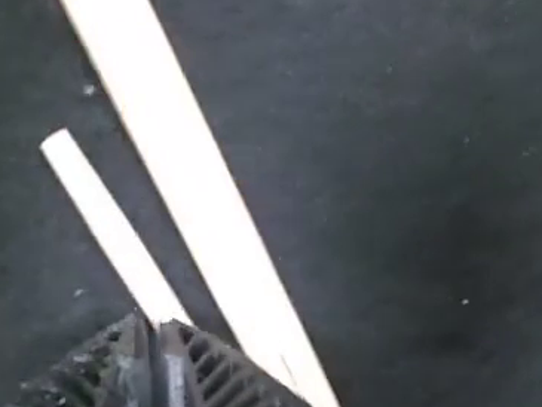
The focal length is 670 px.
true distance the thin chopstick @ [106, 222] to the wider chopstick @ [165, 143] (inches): 0.8
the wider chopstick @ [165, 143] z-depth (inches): 4.9
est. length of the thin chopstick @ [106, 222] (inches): 1.7
